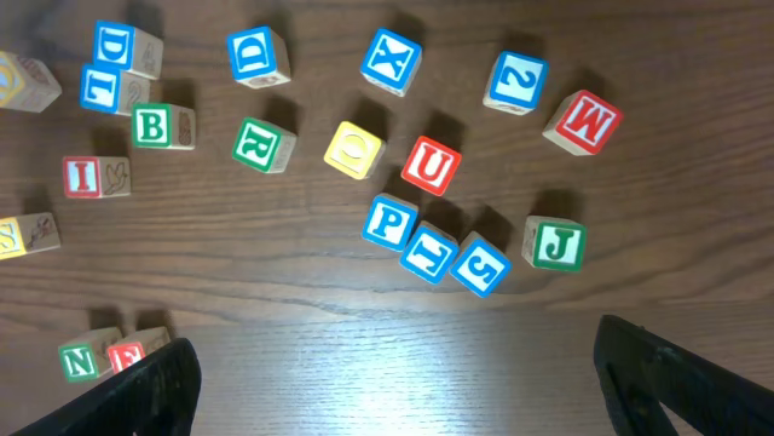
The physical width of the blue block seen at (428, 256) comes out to 1.2 inches.
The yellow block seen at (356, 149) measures 1.3 inches across.
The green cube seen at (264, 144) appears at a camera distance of 10.4 inches.
